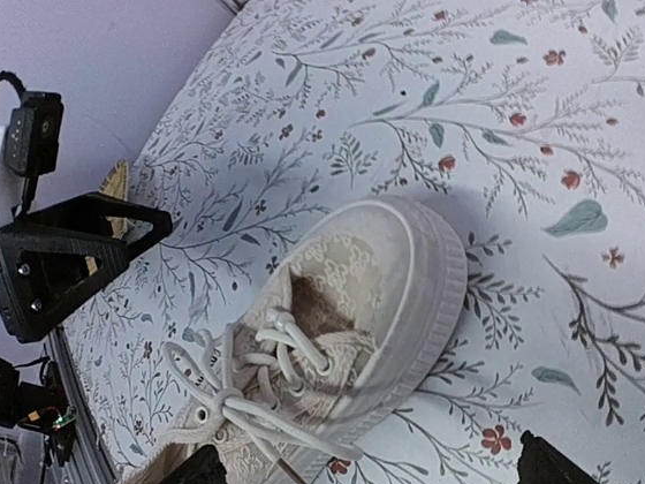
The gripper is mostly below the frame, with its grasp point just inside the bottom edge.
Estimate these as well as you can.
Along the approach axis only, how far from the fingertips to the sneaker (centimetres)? 6.8 cm
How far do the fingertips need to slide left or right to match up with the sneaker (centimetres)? Left by 0.8 cm
